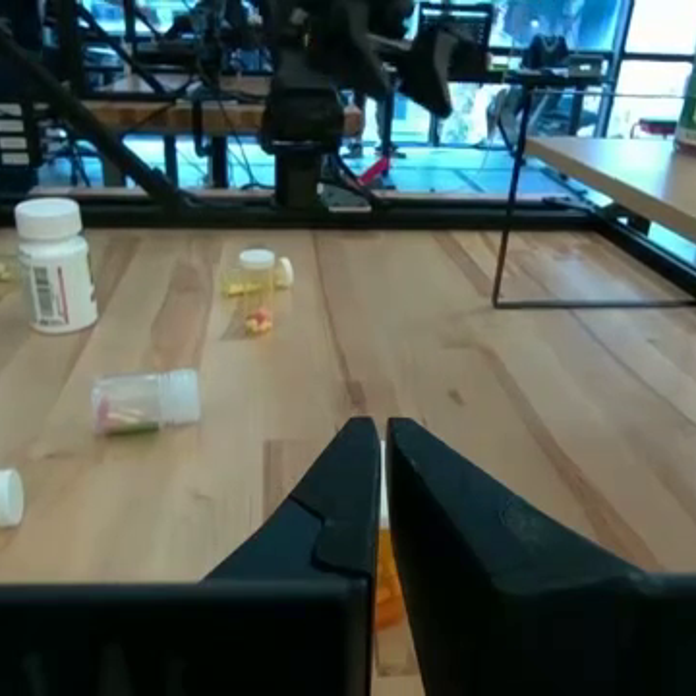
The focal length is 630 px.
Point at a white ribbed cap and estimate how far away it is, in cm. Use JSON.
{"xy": [47, 215], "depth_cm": 44.6}
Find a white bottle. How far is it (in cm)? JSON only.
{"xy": [58, 290], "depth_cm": 46.7}
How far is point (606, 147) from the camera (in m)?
0.45
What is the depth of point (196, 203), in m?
0.74
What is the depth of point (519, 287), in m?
0.60
